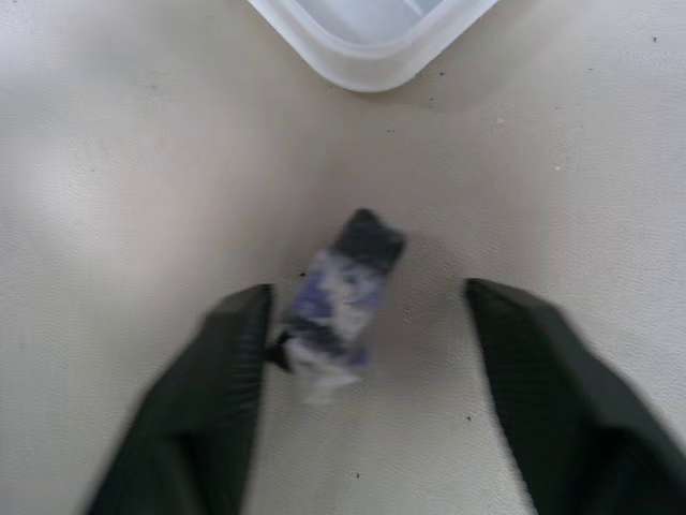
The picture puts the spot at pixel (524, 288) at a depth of 10 cm.
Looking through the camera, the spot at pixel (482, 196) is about 11 cm away.
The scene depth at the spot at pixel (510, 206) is 10 cm.
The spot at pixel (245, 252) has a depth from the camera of 11 cm.
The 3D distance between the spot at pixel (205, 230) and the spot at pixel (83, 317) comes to 4 cm.
